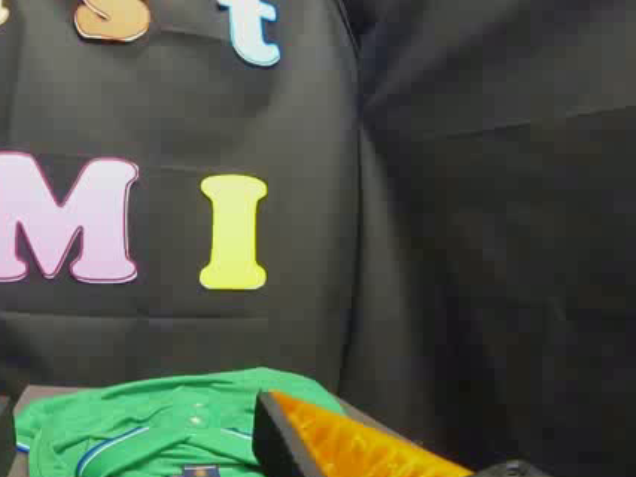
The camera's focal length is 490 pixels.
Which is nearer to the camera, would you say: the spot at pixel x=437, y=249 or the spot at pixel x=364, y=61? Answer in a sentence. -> Between the spot at pixel x=437, y=249 and the spot at pixel x=364, y=61, the one that comes first in depth is the spot at pixel x=437, y=249.
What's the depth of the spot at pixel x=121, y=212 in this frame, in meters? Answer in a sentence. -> In this image, the depth of the spot at pixel x=121, y=212 is roughly 0.966 m.
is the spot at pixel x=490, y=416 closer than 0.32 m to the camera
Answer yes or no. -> no
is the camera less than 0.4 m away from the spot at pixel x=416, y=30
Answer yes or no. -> no
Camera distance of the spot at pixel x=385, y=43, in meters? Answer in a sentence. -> The range from the camera to the spot at pixel x=385, y=43 is 1.129 m.
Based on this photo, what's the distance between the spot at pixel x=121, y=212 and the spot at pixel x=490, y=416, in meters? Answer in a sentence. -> The real-world distance between the spot at pixel x=121, y=212 and the spot at pixel x=490, y=416 is approximately 0.884 m.
